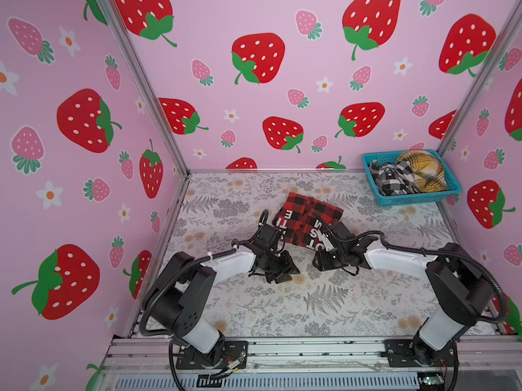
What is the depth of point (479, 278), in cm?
48.8
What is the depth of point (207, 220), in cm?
106.0
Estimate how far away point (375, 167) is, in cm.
114.7
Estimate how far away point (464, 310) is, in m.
0.458
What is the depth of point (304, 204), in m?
1.037
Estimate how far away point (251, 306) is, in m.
0.847
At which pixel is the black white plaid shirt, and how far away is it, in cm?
(396, 178), 107.2 cm
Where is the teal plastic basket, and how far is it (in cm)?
(453, 188), 106.3 cm
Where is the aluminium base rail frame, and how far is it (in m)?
(490, 363), 0.743 m
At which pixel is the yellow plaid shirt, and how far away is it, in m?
(427, 172), 1.084 m
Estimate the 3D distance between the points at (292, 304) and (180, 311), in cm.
47.0
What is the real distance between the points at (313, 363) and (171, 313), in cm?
48.8
